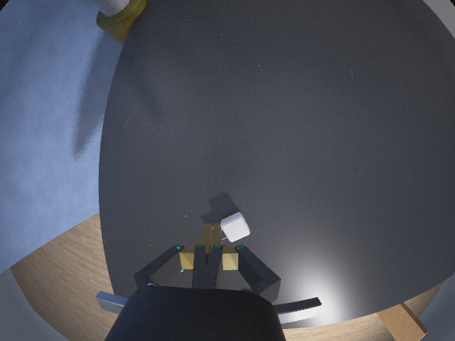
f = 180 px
1. How much up or down, in tool terms, separates the jaws' aim from the spot at pixel <180, 29>, in cm? Use signs: + is down.
-24.0
2. The plug: left or right of the hand?
right
3. how to center the jaws on the spot at pixel <170, 150>? left or right, up or down, how much
Use cm. Count left and down as positive.
(5.3, -7.2)
4. Left/right offset of the spot at pixel <180, 29> with respect to the end effector, in cm? Use signs: + is left.
4.9
